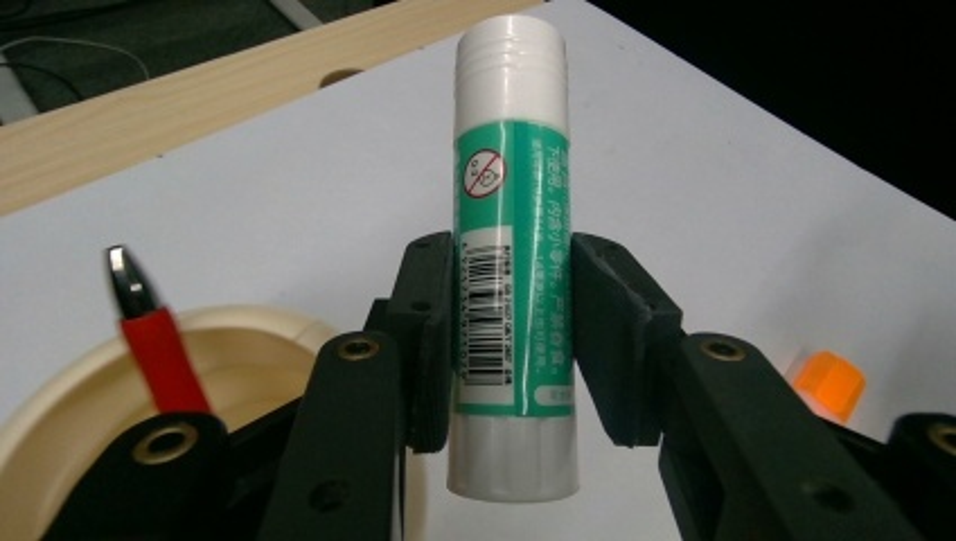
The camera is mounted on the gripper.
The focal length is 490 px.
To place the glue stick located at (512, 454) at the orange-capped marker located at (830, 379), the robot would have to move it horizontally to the right in the image.
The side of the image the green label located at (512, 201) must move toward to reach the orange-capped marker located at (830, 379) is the right.
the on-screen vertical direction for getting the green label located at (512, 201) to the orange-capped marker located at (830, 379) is down
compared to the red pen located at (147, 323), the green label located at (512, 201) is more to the right in this shot.
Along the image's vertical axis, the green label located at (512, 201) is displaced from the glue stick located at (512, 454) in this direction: up.
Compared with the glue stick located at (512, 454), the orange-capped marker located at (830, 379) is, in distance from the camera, farther.
